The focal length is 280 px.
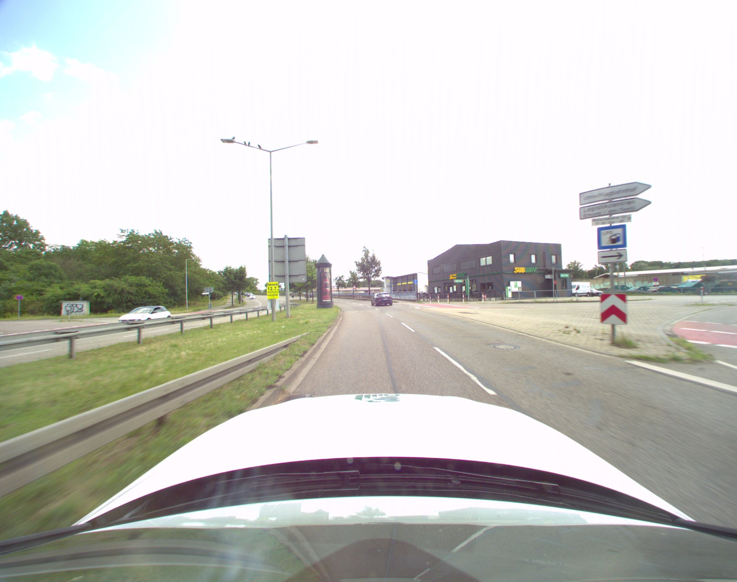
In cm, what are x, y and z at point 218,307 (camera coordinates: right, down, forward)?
(-3323, 385, 5913)

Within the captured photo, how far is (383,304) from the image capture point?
2798 centimetres

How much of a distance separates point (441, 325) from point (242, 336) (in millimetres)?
8074

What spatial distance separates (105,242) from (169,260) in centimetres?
1255

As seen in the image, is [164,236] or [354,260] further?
[164,236]

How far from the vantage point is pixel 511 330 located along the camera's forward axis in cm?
974

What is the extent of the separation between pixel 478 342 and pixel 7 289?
198ft

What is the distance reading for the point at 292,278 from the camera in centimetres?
1860

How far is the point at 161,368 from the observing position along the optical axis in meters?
5.87

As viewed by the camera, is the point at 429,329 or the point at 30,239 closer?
the point at 429,329

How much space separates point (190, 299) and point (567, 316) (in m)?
63.4

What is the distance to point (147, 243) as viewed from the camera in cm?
5097

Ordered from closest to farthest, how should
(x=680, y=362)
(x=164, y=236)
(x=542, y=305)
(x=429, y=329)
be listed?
(x=680, y=362)
(x=429, y=329)
(x=542, y=305)
(x=164, y=236)

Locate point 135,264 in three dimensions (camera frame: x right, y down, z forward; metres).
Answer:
(-42.60, -4.44, 49.27)

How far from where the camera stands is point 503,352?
6.50 m

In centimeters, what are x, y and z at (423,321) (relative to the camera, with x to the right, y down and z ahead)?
(247, 159, 1361)

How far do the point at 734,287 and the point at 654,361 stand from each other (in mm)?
47115

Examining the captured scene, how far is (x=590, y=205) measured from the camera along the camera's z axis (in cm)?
727

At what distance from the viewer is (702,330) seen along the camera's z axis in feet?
28.8

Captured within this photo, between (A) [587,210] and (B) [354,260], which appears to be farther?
(B) [354,260]

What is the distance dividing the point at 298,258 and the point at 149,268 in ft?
144

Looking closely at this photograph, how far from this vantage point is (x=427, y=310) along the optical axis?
811 inches

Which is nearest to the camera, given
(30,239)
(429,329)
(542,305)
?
(429,329)
